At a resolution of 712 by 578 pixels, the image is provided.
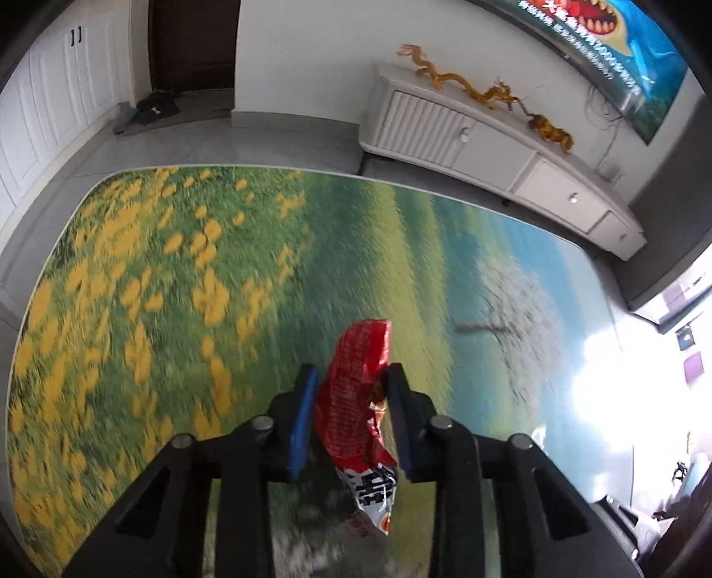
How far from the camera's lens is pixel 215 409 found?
0.366 feet

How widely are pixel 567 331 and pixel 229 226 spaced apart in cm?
27.9

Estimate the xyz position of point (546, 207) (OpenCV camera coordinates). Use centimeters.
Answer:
(87.5, -41.6, 95.7)

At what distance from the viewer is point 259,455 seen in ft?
0.205

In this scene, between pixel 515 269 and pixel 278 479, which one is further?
pixel 515 269

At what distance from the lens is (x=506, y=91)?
68.9 centimetres

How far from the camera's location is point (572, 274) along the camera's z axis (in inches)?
8.83

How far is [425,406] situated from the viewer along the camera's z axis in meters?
0.087

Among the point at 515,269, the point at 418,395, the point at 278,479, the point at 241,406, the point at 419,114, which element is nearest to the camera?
the point at 278,479

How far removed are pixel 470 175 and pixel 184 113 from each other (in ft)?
4.971

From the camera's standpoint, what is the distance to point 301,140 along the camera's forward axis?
1015 mm

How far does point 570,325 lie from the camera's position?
187 millimetres

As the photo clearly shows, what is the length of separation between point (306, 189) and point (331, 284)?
84 millimetres

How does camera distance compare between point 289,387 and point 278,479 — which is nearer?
point 278,479

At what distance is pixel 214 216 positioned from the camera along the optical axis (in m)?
0.165

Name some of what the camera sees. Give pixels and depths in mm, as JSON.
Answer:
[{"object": "wrapper", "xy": [356, 400], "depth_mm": 108}]

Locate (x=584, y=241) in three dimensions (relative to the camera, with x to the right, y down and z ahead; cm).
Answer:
(149.3, -37.6, 125.7)

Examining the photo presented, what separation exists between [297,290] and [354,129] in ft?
3.788
